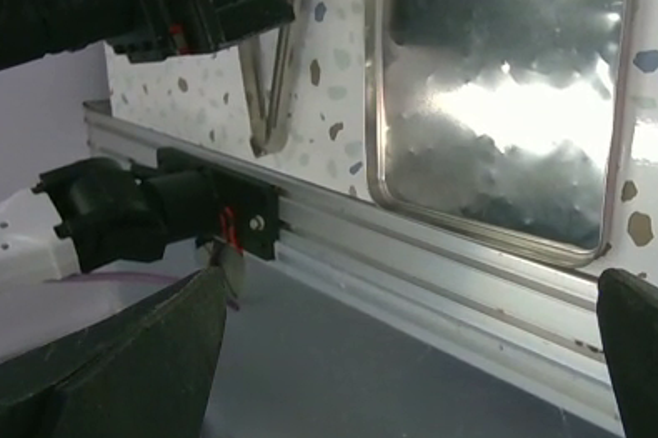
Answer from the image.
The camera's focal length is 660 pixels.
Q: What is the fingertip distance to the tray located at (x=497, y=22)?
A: 268 millimeters.
